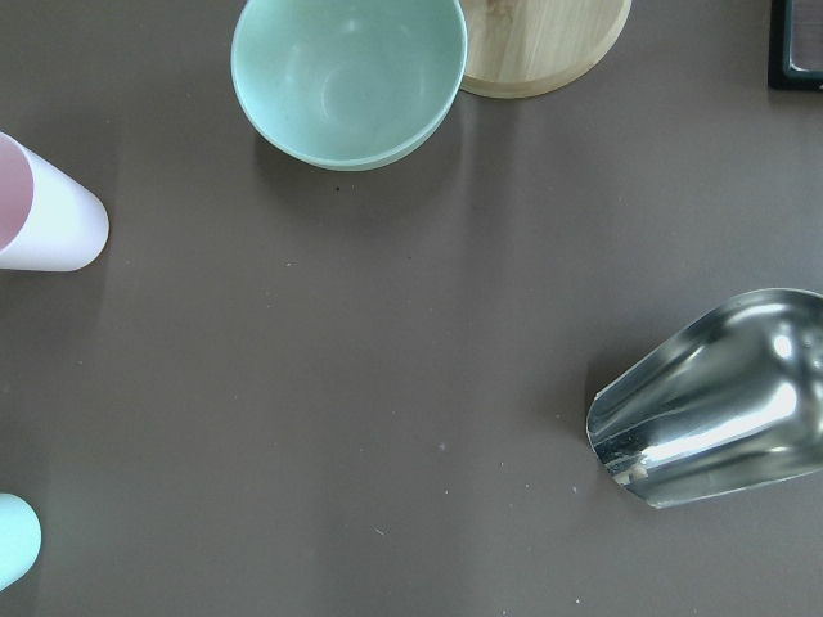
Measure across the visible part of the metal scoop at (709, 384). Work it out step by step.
True size ≈ 9.1 cm
Edge pixels: (694, 322), (735, 491)
Apparent size = sqrt((735 - 694)^2 + (491 - 322)^2) = 174 px
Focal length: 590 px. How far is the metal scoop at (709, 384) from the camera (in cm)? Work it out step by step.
Distance = focal length * true size / apparent size = 590 * 9.1 / 174 = 30.9 cm
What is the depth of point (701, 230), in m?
0.35
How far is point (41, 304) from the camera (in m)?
0.40
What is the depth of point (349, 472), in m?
0.36
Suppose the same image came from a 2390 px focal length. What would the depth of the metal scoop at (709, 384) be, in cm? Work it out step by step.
Distance = focal length * true size / apparent size = 2390 * 9.1 / 174 = 125.0 cm
